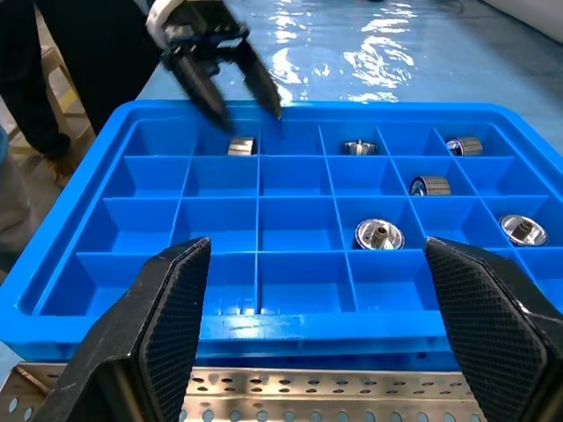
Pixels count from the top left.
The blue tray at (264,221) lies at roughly 10.0 inches from the camera.
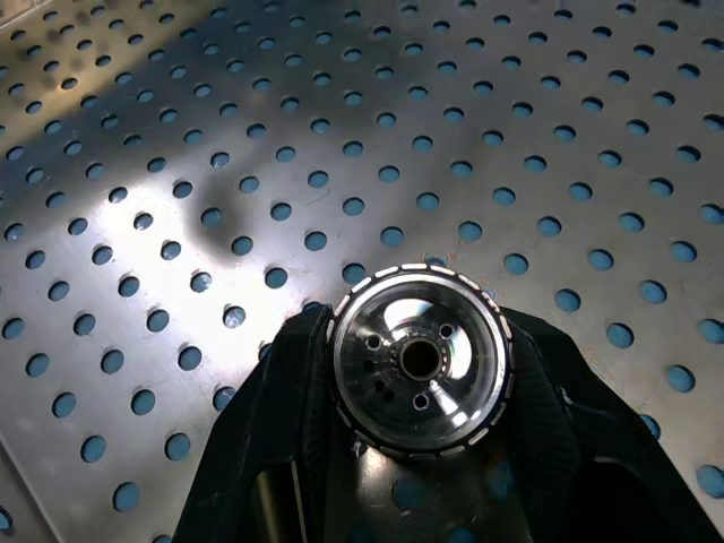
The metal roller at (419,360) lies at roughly 3.3 inches from the camera.
